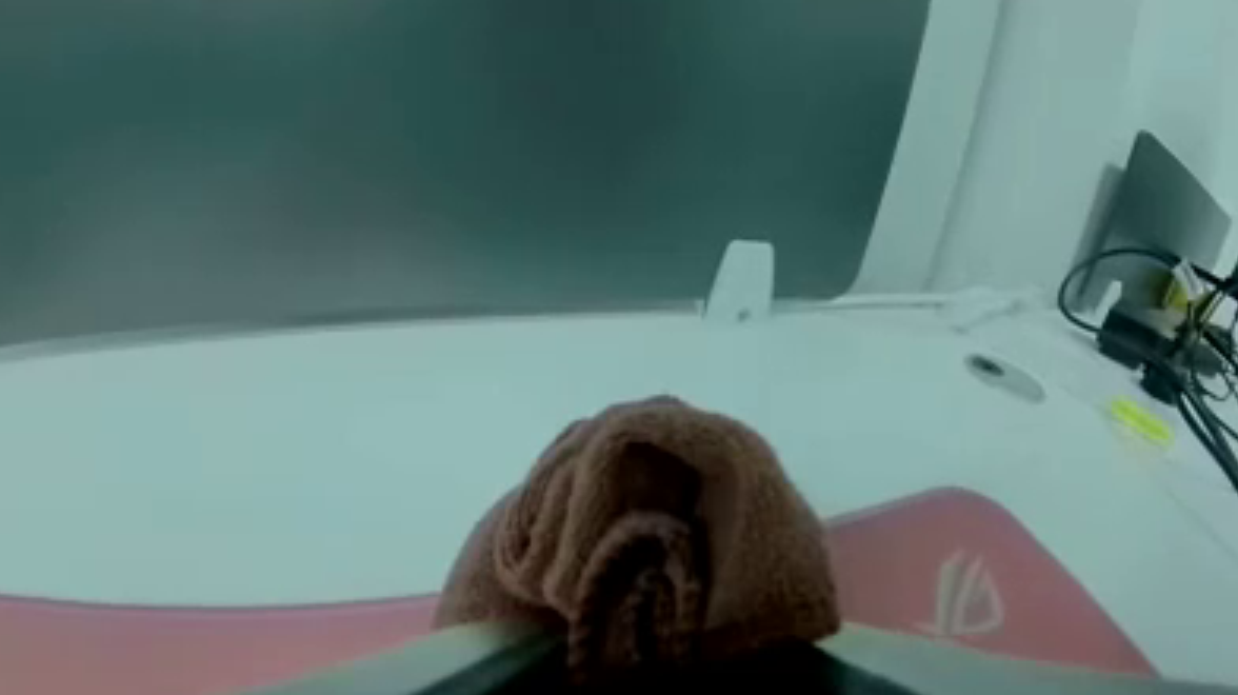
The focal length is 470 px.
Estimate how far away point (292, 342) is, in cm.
22.8
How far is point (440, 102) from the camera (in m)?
0.195
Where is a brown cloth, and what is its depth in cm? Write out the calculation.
Position in the image: (661, 535)
Edges: (598, 415), (647, 660)
Size in the image = √((647 − 598)² + (660 − 415)²) = 250 px
Actual size ≈ 4.8 cm
Depth = focal length × actual size ÷ size in the image = 470 × 4.8 ÷ 250 = 9.0 cm
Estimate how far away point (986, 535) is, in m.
0.173
